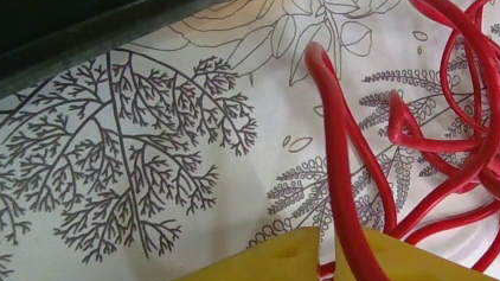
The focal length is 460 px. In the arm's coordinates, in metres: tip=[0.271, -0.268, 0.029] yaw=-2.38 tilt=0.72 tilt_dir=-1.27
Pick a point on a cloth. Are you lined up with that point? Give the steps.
Cloth: at (166, 154)
Spot straight below the gripper: (303, 237)
Error right in the image ≈ -0.032 m
Error up in the image ≈ 0.019 m
Image right, in the arm's axes = (cos(yaw), sin(yaw)) = (cos(-2.38), sin(-2.38)) = (-0.724, -0.690)
Image up, in the arm's axes = (-sin(yaw), cos(yaw)) = (0.690, -0.724)
Move = error right × image right + error up × image up = -0.032 × (-0.724, -0.690) + 0.019 × (0.690, -0.724) = (0.036, 0.008) m
Target = tip + move = (0.271, -0.268) + (0.036, 0.008) = (0.307, -0.260) m
Length of the move = √(0.036² + 0.008²) = 0.037 m
Lined up (within 0.02 m)? 0.037 ≥ 0.02, so no
